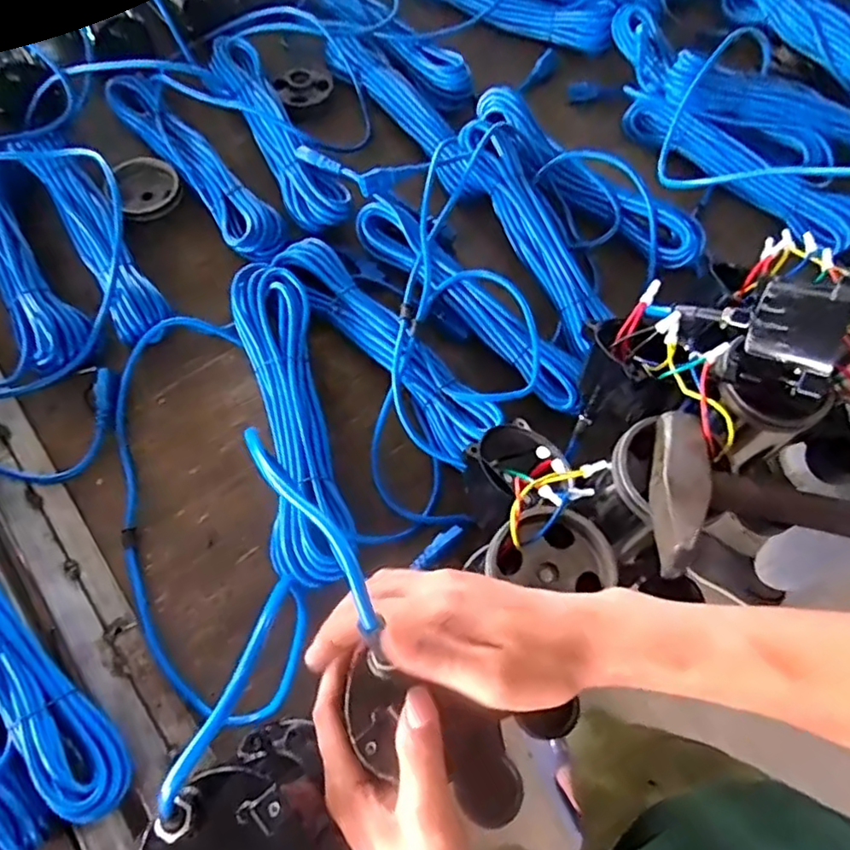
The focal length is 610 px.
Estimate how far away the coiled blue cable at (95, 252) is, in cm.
72.1
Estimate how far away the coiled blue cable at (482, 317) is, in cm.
69.5
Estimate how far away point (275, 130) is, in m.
0.762
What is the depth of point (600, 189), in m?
0.750
